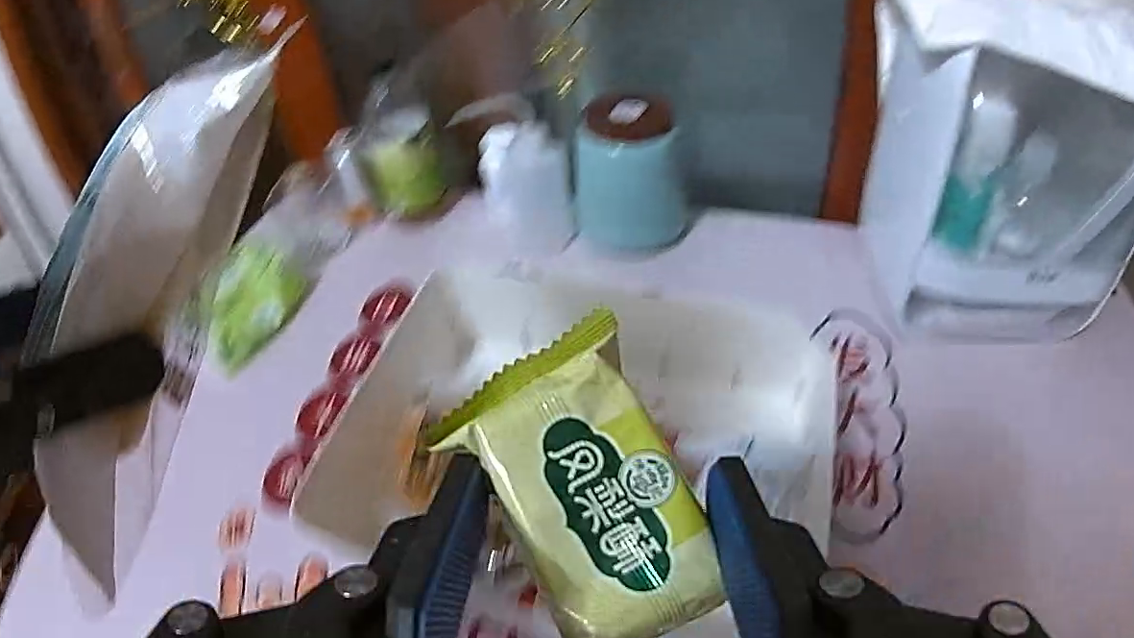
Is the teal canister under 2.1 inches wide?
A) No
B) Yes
A
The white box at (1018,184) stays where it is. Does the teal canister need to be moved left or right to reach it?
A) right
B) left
A
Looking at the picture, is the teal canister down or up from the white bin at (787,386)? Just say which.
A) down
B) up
B
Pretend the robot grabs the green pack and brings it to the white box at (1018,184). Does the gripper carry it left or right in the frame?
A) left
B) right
B
